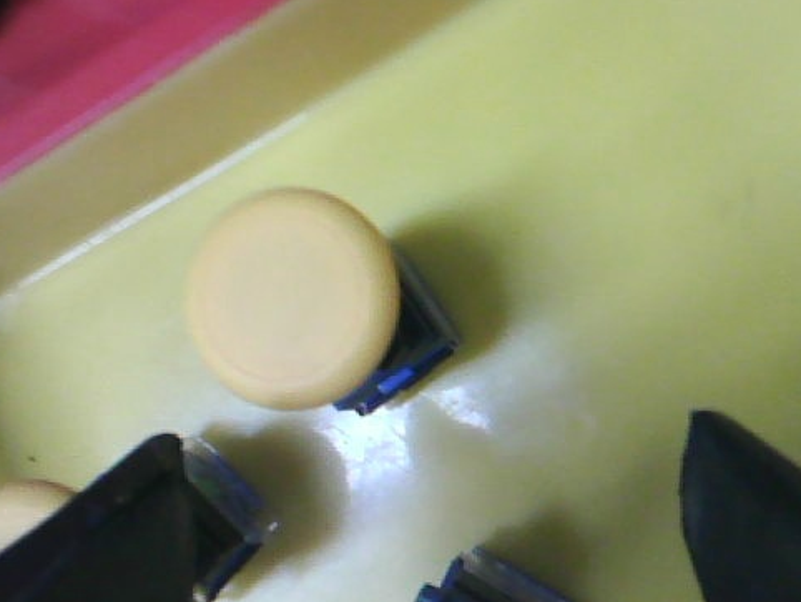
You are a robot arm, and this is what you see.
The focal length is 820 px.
Lining up the fingers on the yellow tray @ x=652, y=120 means moving them 54 mm right and 31 mm up.
Lining up the fingers on the yellow button @ x=293, y=283 means moving them 27 mm left and 17 mm up.
The forward offset of the yellow button @ x=293, y=283 from the gripper's fingertips along the gripper's pointing direction is 35 mm.
